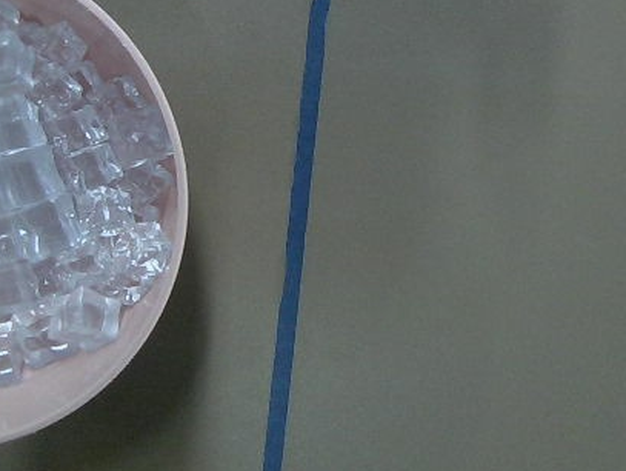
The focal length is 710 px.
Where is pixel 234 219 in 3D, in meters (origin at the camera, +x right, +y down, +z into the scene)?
(-0.042, -0.009, 0.382)

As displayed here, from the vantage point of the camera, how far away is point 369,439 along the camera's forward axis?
0.394 meters

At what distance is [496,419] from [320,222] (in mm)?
143

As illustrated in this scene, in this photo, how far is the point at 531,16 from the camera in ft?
1.202

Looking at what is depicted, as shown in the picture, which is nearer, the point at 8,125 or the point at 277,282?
the point at 8,125

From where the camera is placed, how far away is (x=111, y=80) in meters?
0.333

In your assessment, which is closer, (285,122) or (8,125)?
(8,125)

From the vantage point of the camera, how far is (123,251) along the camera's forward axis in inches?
13.00

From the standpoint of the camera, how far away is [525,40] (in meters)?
0.368

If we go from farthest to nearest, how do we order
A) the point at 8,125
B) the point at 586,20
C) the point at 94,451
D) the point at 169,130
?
the point at 94,451 → the point at 586,20 → the point at 8,125 → the point at 169,130

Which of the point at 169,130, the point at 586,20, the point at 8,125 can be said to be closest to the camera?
the point at 169,130

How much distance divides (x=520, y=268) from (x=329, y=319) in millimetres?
106

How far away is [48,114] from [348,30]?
0.511ft

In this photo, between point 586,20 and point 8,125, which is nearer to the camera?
point 8,125

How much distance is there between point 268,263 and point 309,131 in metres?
0.074

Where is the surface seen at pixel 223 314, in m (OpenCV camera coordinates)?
(-0.048, 0.042, 0.388)

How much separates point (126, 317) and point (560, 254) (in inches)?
8.86

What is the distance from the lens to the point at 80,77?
1.079 ft

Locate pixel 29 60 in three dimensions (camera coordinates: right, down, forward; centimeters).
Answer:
(-12.5, -7.7, 31.3)

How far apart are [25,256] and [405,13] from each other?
223mm

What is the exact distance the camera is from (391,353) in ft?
1.274

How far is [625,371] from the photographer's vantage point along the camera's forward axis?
387 millimetres

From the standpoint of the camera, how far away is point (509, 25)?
36.7 centimetres
